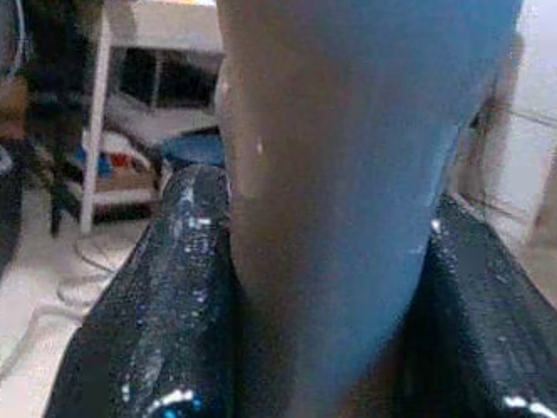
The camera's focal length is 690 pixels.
In the actual world, the spot at 207,308 is how far from the spot at 376,311?
Answer: about 0.016m
Quick one: depth of the spot at 376,311?
Answer: about 0.067m
How far does the camera sit from the spot at 380,333?
Answer: about 0.070m
Report the depth value at the spot at 237,276.
Answer: about 0.070m
How far is the spot at 519,281 away from the spot at 380,333?
Answer: about 0.016m
